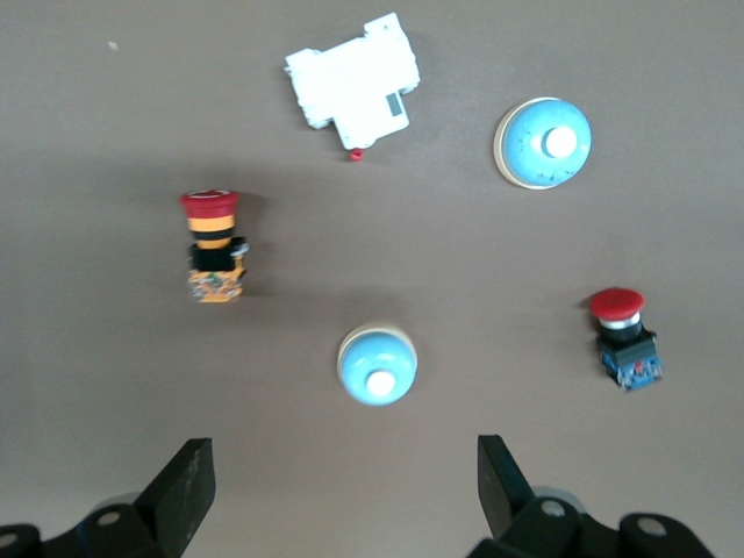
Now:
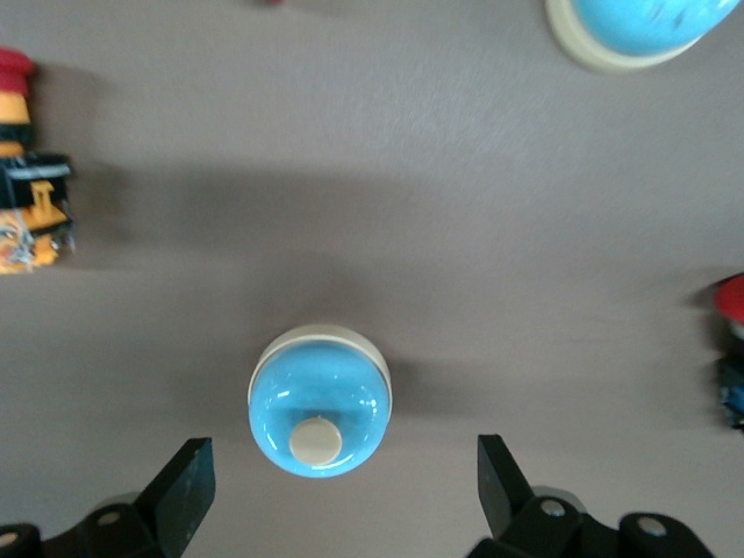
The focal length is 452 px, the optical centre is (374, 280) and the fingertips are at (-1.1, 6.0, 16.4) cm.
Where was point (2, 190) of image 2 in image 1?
[228, 262]
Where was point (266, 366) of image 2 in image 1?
[351, 345]
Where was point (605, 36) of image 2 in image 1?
[523, 179]
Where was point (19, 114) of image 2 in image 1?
[231, 223]
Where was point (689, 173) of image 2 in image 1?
[574, 237]
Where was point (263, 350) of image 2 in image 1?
[344, 338]
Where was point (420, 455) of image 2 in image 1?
[430, 395]
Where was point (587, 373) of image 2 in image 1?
[523, 346]
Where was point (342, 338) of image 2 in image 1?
[389, 330]
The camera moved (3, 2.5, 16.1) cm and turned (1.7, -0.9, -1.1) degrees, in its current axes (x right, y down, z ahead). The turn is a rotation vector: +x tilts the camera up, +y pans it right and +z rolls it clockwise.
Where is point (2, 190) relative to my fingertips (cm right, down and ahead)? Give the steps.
In image 1: (228, 262)
Lens distortion: small
With the camera's turn undone = (228, 262) rotated by (-1.7, 0.9, 1.1) degrees = (236, 273)
Disparity in x = 236 - 2 = 234 px
Pixels from centre = 236 - 374 = -138 px
Depth = (focal length · move right - pixels from centre · move ahead) / disparity = (452 · 3 - (-138) · 16.1) / 234 = (1356 - (-2221.8)) / 234 = 3577.8 / 234 = 15.3 cm
Right of the camera ≈ -12.8 cm
Down from the camera ≈ -3.1 cm
From the fingertips = (right, down, depth) - fingertips = (-12.8, -3.1, 15.3) - (-1.1, 6.0, 16.4) = (-11.7, -9.1, -1.1) cm
Between the fingers? no
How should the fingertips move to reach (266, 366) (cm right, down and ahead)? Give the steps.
In image 1: (351, 345)
Lens distortion: small
With the camera's turn undone = (351, 345) rotated by (-1.7, 0.9, 1.1) degrees = (357, 358)
Disparity in x = 357 - 266 = 91 px
Pixels from centre = 357 - 374 = -17 px
Depth = (focal length · move right - pixels from centre · move ahead) / disparity = (452 · 3 - (-17) · 16.1) / 91 = (1356 - (-273.7)) / 91 = 1629.7 / 91 = 17.9 cm
Right of the camera = (x - centre x) · depth / focal length = (266 - 374) · 17.9 / 452 = -4.3 cm
Down from the camera = (y - centre y) · depth / focal length = (366 - 280) · 17.9 / 452 = 3.4 cm
From the fingertips = (right, down, depth) - fingertips = (-4.3, 3.4, 17.9) - (-1.1, 6.0, 16.4) = (-3.2, -2.6, 1.5) cm
Between the fingers? no
